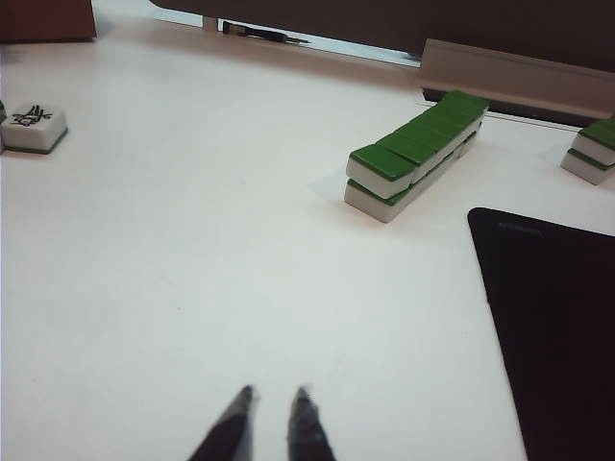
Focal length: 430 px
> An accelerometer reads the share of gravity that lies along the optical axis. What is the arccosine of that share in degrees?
approximately 52 degrees
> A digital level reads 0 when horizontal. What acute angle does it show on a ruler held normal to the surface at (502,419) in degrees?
approximately 90 degrees
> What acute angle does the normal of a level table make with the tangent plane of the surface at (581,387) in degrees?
approximately 90 degrees
